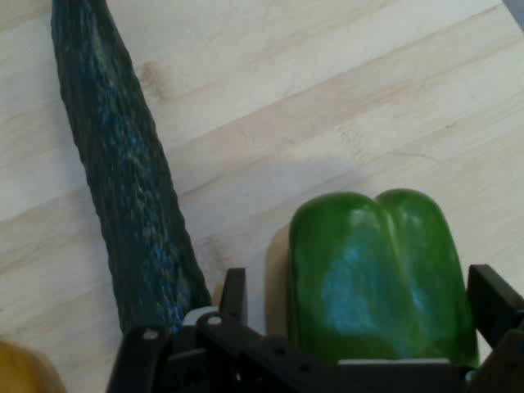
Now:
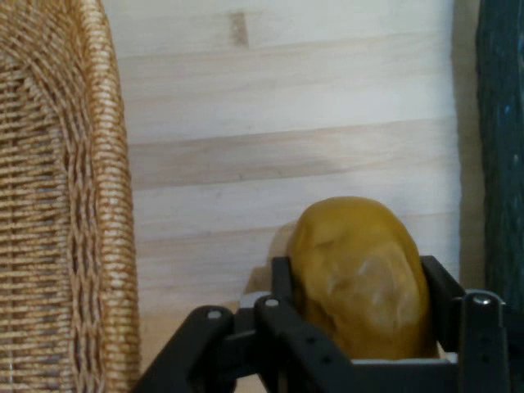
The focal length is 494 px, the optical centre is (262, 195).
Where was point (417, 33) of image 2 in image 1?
[30, 111]
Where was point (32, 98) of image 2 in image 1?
out of view
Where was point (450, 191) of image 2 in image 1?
[97, 266]
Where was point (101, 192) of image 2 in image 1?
out of view
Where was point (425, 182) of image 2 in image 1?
[70, 266]
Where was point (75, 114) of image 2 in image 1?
out of view
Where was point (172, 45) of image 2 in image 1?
out of view
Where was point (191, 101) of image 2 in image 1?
out of view
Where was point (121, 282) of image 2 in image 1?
out of view
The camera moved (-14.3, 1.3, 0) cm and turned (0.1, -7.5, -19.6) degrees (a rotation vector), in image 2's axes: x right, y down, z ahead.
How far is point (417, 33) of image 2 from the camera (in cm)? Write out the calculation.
In image 1: (30, 111)
Lens distortion: small
Corrected for the turn = (30, 111) rotated by (-0.1, 7.5, 19.6) degrees = (142, 57)
Shift in x = 142 - 417 = -275 px
Pixels from centre = 142 - 262 = -120 px
Depth = (focal length * move right - pixels from centre * move ahead) / shift = (494 * (-14.3) - (-120) * 0) / (-275) = (-7064.2 - 0) / (-275) = -7064.2 / (-275) = 25.7 cm
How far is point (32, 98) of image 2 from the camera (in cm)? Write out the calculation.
In image 1: out of view, so can't triangulate
Estimated depth ≈ 25.0 cm
